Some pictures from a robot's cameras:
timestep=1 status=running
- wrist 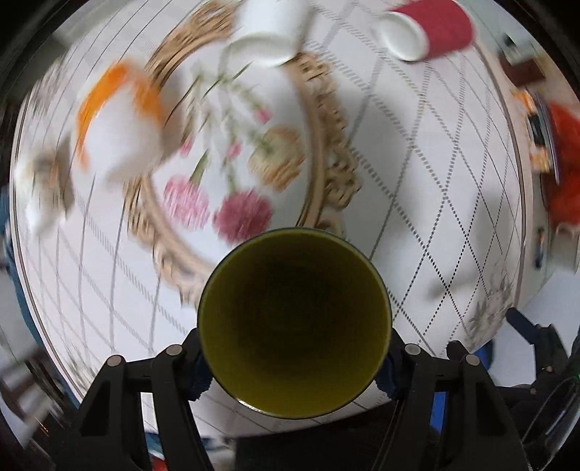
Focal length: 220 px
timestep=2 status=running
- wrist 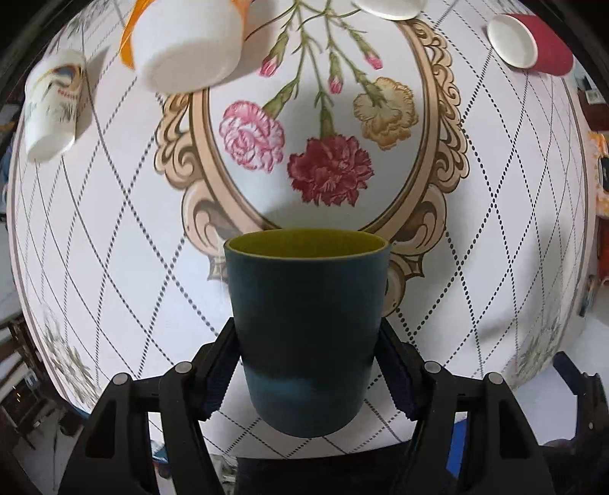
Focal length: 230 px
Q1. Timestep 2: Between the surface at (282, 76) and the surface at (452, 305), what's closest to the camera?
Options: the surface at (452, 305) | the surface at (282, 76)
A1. the surface at (282, 76)

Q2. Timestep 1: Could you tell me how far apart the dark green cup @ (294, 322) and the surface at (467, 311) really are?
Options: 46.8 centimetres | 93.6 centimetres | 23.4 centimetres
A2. 23.4 centimetres

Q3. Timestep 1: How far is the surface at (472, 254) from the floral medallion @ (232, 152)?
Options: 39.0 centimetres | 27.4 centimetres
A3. 27.4 centimetres

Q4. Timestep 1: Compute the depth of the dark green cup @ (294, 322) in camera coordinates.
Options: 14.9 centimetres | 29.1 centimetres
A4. 14.9 centimetres

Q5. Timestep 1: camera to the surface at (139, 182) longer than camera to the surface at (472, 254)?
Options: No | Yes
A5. No

